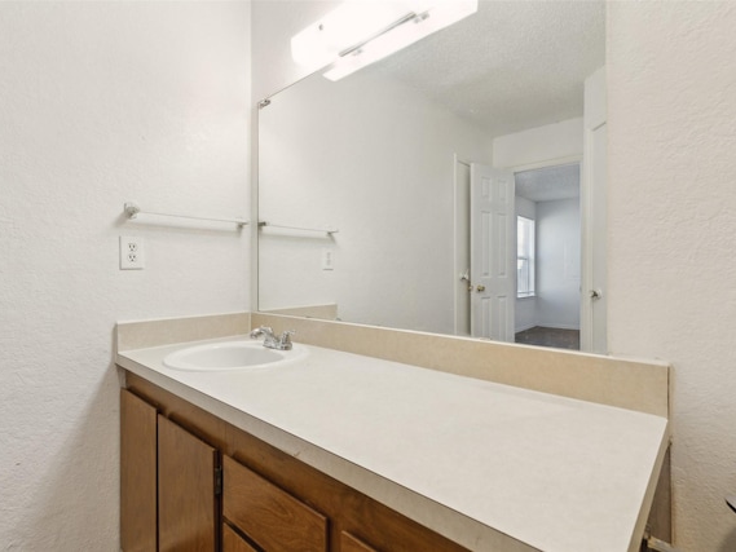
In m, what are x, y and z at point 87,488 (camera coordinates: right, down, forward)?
(-0.93, 0.70, 1.25)

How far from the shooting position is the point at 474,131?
44.5 inches

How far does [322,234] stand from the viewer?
1.52 metres

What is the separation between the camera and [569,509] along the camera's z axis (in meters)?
0.45

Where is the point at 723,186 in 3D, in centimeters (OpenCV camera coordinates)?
(63, -16, 71)

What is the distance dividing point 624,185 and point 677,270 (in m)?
0.20

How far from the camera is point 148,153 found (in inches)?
54.4

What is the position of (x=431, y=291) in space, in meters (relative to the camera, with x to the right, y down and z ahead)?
(0.19, 0.05, 1.19)

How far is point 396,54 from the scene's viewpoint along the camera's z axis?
1260mm

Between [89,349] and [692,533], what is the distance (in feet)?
5.31

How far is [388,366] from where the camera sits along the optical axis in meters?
1.14

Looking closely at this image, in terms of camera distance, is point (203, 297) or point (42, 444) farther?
point (203, 297)

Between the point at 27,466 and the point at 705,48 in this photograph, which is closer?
the point at 705,48

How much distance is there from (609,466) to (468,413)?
247mm

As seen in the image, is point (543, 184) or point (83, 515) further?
point (83, 515)

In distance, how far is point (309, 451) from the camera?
2.07ft

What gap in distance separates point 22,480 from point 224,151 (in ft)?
4.27

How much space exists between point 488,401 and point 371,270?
26.0 inches

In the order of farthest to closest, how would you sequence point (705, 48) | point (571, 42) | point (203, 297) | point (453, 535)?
point (203, 297)
point (571, 42)
point (705, 48)
point (453, 535)

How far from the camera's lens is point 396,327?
1.23 meters

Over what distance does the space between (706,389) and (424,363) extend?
601mm

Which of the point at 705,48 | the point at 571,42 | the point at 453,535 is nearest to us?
the point at 453,535

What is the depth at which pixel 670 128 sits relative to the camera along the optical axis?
763mm
